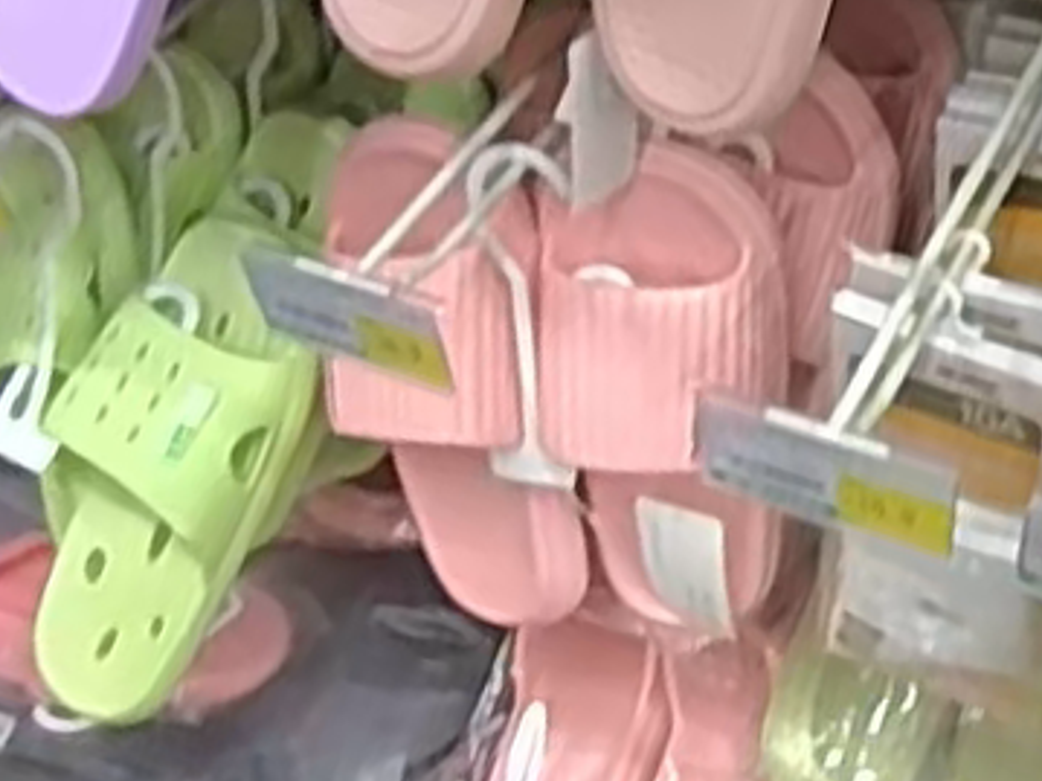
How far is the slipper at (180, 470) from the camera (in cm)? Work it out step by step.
Opposite edges: (221, 217), (82, 722)
True size across the line of sight ≈ 24.9 cm
Size in the image = √((221 - 82)² + (722 - 217)²) = 524 px
Focal length ≈ 1700 px
Depth = focal length · true size / size in the image = 1700 · 24.9 / 524 = 80.8 cm
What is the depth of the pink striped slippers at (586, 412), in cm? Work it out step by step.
Opposite edges: (658, 137), (658, 634)
True size across the line of sight ≈ 22.0 cm
Size in the image = 634 - 137 = 497 px
Depth = focal length · true size / size in the image = 1700 · 22.0 / 497 = 75.3 cm
